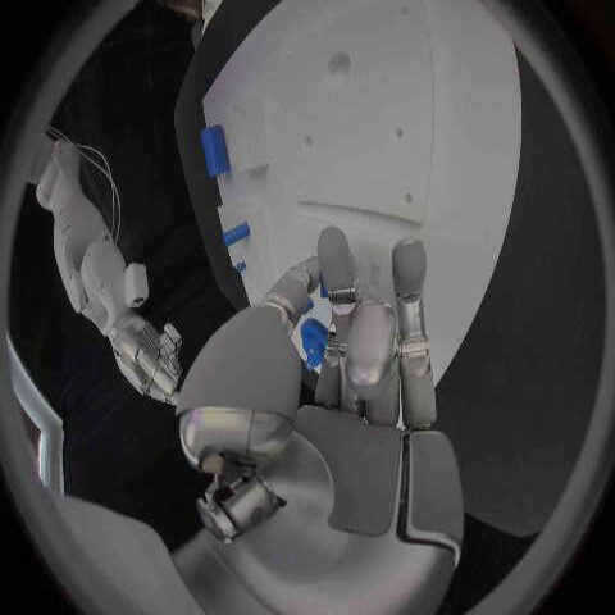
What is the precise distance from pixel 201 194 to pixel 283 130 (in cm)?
35.1

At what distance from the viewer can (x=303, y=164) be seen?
0.384 ft

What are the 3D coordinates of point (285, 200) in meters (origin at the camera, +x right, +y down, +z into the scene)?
(-0.024, -0.081, 0.150)

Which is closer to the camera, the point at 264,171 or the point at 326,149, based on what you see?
the point at 326,149

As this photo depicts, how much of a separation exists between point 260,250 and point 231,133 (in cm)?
12.9

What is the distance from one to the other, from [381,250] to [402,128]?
0.062 meters

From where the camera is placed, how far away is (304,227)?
150 millimetres

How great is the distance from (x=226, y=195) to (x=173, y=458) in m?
0.841

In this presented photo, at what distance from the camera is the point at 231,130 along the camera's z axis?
156mm

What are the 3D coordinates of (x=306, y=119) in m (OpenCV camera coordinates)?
(-0.003, -0.106, 0.095)

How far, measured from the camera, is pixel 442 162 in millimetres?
59

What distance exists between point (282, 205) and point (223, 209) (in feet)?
0.530

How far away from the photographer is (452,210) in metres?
0.067

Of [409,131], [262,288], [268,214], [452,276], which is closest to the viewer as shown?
[409,131]

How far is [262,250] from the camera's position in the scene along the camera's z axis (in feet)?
0.716

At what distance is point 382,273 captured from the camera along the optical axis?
117 millimetres

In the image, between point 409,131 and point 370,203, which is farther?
point 370,203

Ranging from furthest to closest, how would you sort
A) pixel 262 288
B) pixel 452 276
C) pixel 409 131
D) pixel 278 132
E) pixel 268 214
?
pixel 262 288 → pixel 268 214 → pixel 278 132 → pixel 452 276 → pixel 409 131

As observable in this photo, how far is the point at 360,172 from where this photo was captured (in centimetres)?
9.2

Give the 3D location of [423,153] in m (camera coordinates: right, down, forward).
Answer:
(0.056, -0.062, 0.063)

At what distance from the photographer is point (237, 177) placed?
7.56 inches

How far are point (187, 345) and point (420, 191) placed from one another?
120.4 cm
